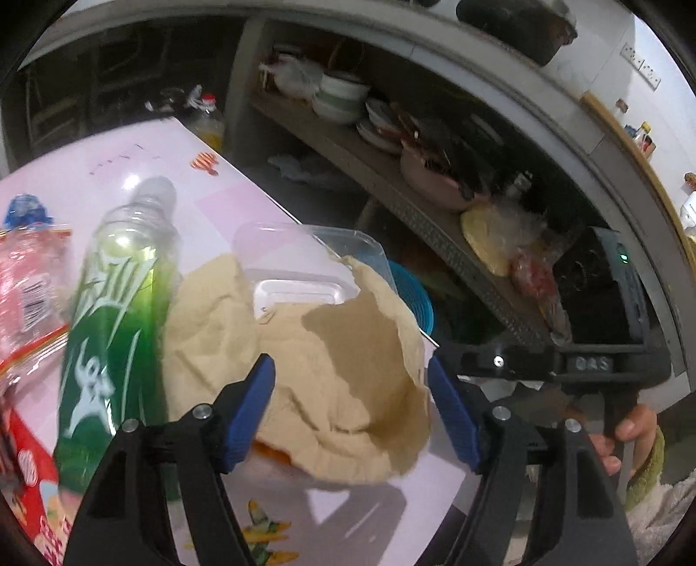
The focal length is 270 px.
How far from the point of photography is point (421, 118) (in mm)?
680

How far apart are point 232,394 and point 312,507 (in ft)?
0.366

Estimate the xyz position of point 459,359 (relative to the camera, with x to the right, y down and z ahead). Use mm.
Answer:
(69, 41, 152)

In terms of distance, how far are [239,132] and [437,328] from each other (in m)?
1.040

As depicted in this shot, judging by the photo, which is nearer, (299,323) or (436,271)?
(299,323)

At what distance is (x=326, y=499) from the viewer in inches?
5.32

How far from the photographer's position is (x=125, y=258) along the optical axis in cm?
10.0

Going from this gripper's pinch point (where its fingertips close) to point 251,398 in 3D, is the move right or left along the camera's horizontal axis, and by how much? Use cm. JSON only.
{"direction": "left", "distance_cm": 3.4}

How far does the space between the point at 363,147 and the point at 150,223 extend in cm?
68.7

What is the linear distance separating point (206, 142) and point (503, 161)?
1056 mm

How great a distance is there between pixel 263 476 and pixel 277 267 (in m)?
0.162

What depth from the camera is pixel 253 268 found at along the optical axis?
0.689 ft

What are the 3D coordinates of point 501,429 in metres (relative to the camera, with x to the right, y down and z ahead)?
(0.046, 0.041, 0.064)

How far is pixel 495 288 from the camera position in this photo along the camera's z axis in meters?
0.557

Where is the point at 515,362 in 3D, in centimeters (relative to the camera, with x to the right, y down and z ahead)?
(9.7, 4.0, 13.0)

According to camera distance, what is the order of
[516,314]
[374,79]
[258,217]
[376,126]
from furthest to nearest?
[374,79], [376,126], [516,314], [258,217]

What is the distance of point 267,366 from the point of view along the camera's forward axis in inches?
4.09

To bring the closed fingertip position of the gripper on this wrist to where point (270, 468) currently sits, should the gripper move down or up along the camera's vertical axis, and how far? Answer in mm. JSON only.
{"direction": "down", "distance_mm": 74}

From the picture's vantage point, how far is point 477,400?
80mm

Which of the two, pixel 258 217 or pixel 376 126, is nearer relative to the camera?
pixel 258 217

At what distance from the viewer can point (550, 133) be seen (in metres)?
0.286

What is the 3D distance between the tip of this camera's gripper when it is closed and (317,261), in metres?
0.128

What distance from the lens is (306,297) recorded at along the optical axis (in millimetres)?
214

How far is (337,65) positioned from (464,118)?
56.8 centimetres

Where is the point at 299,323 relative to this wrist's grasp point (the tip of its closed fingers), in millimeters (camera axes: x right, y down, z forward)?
(-35, -13, 58)

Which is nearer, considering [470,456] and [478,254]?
[470,456]

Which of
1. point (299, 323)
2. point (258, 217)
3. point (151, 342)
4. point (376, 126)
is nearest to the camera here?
point (151, 342)
